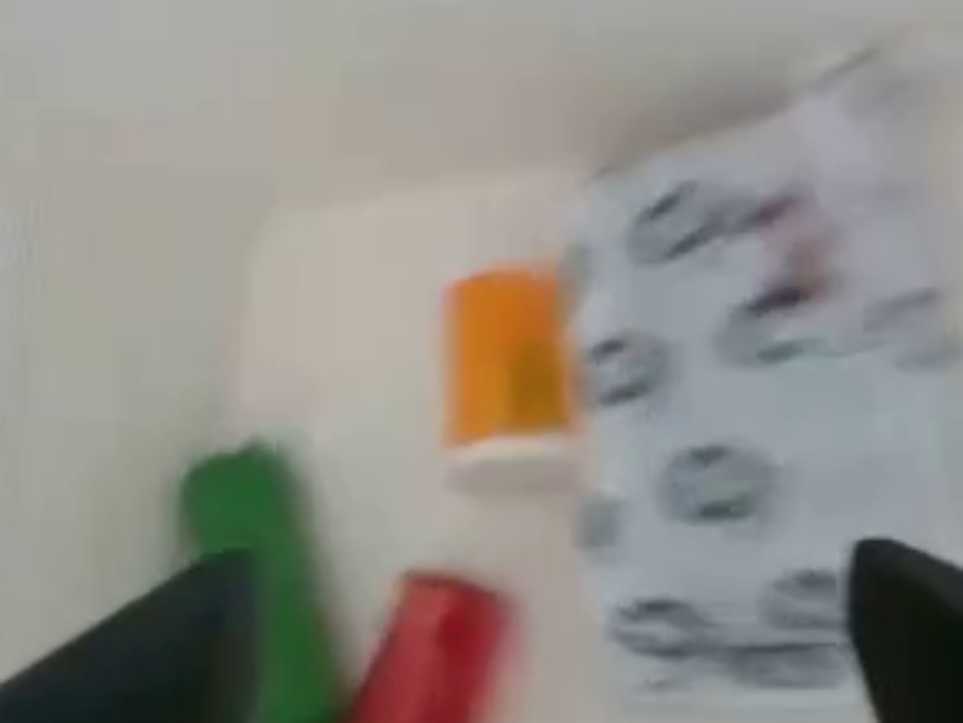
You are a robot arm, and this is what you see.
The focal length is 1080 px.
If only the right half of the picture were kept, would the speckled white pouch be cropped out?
no
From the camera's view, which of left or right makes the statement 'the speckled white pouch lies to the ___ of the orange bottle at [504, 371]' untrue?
left
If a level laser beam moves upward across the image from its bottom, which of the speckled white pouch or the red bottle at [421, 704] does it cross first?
the red bottle
